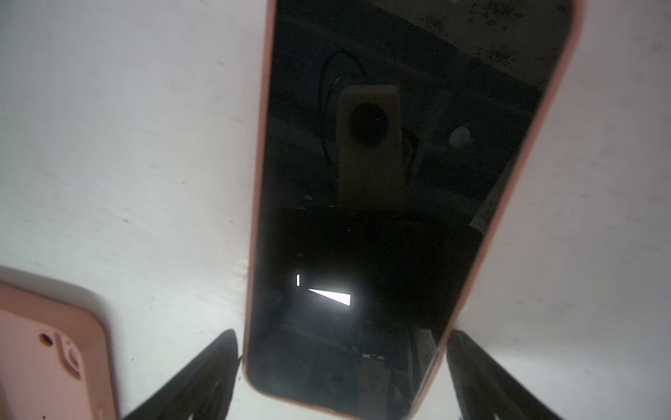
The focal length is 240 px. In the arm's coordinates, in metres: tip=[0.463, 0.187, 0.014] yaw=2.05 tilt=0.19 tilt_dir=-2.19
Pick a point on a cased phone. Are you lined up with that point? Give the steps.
Cased phone: at (400, 181)
Going straight down, the gripper lands at: (340, 333)
Offset right in the image: about 0.019 m
Offset up in the image: about 0.061 m
Image right, in the arm's axes = (cos(yaw), sin(yaw)) = (cos(2.05), sin(2.05)) = (-0.461, 0.887)
Image up, in the arm's axes = (-sin(yaw), cos(yaw)) = (-0.887, -0.461)
Move = offset right * image right + offset up * image up = 0.019 * (-0.461, 0.887) + 0.061 * (-0.887, -0.461) = (-0.063, -0.011) m
New position = tip + move = (0.463, 0.187) + (-0.063, -0.011) = (0.400, 0.176) m
Length of the move = sqrt((-0.063)^2 + (-0.011)^2) = 0.064 m
Lined up (within 0.02 m)? 0.064 >= 0.02, so no
